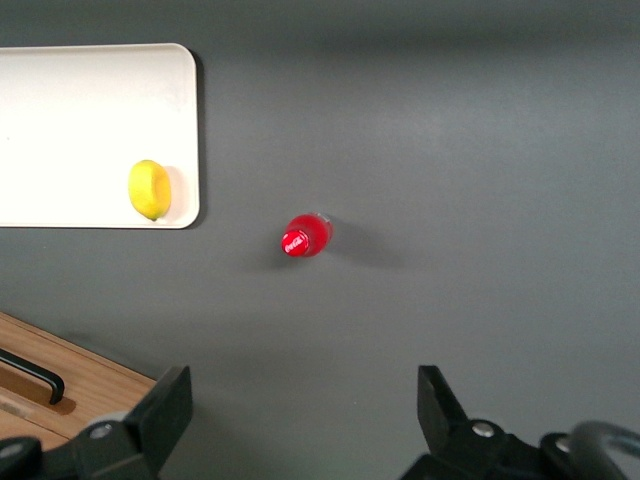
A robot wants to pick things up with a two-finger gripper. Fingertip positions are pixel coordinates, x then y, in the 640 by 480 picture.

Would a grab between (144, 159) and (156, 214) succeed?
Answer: No

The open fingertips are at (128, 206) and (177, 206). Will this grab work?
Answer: Yes

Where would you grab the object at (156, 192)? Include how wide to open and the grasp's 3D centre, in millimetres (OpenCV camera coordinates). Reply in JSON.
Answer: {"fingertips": [[125, 195], [175, 178]], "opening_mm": 80, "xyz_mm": [-249, -77, 549]}

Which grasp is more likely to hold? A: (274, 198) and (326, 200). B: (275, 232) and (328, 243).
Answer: B

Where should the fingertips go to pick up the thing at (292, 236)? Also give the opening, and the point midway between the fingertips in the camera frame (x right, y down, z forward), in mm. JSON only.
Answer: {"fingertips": [[297, 271], [312, 207]], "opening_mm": 76, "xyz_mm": [-23, -1, 442]}

